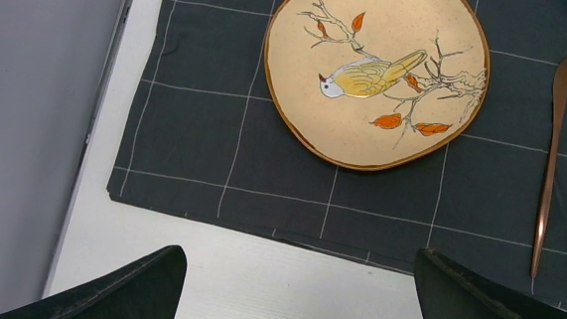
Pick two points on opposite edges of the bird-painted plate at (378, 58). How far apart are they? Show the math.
True size ≈ 19.9 cm
Opposite edges: (265, 68), (489, 68)
Apparent size = 489 − 265 = 224 px
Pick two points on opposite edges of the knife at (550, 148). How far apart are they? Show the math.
True size ≈ 20.5 cm
Opposite edges: (530, 274), (566, 57)
Apparent size = √((566 − 530)² + (274 − 57)²) = 220 px
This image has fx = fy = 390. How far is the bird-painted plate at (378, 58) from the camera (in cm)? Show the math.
Depth = focal length × true size / apparent size = 390 × 19.9 / 224 = 34.6 cm
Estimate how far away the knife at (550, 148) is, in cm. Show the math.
Depth = focal length × true size / apparent size = 390 × 20.5 / 220 = 36.3 cm
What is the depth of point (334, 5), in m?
0.366
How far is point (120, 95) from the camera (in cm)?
38.4
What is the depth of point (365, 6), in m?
0.366
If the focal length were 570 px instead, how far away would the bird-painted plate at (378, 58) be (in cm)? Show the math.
Depth = focal length × true size / apparent size = 570 × 19.9 / 224 = 50.6 cm
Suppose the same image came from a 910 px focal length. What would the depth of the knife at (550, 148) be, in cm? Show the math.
Depth = focal length × true size / apparent size = 910 × 20.5 / 220 = 84.8 cm
